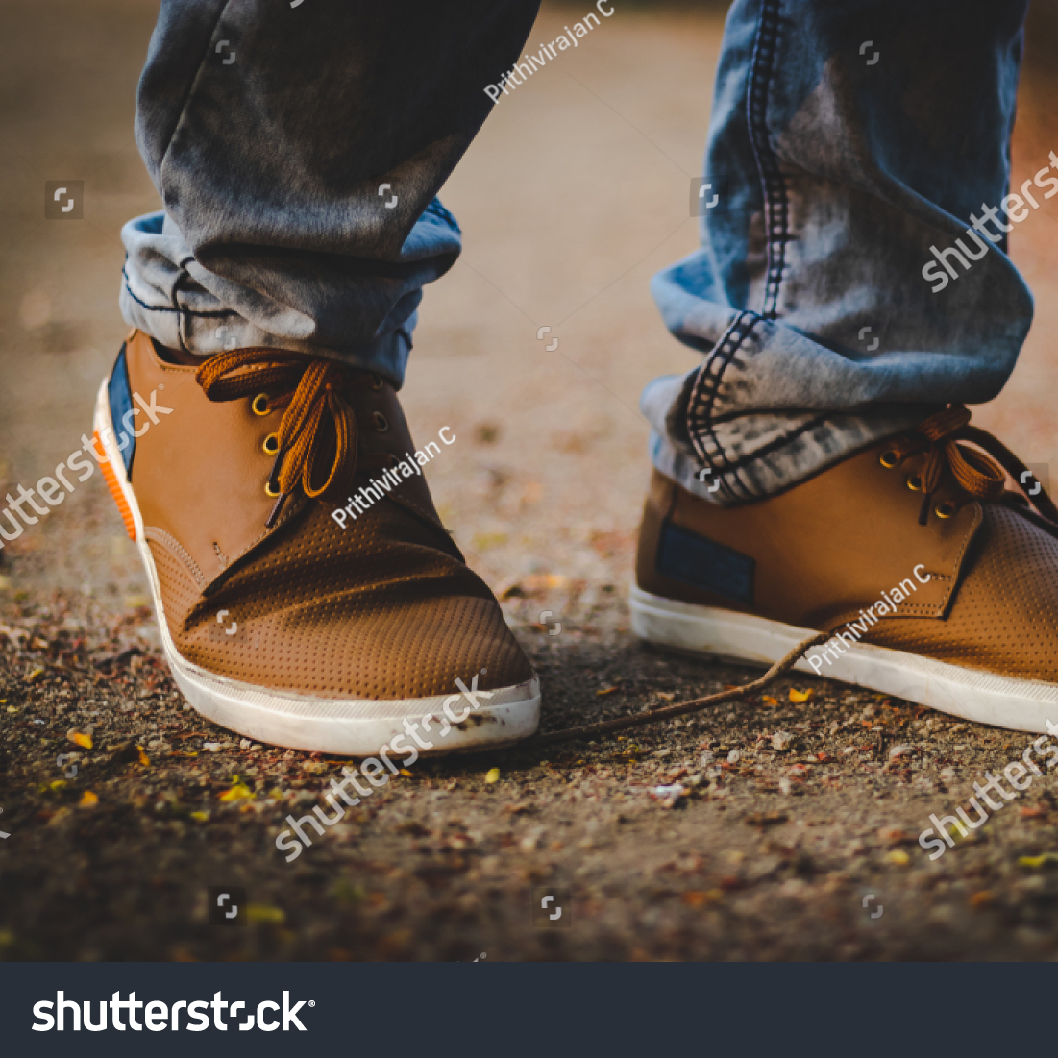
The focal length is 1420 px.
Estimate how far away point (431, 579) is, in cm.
56.4
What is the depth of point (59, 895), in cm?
44.5
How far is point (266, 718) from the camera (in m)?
0.542
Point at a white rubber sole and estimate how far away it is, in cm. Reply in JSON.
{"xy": [989, 689], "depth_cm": 57.5}
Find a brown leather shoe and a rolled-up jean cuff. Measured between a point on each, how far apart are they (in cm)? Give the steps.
Brown leather shoe: pixel (954, 597), depth ≈ 57.9 cm
Rolled-up jean cuff: pixel (210, 314), depth ≈ 56.5 cm
Difference across the image ≈ 31.9 cm
Depth difference = 57.9 - 56.5 = 1.4 cm
Straight-line distance = √(difference across the image² + depth difference²) = √(31.9² + 1.4²) = 31.9 cm
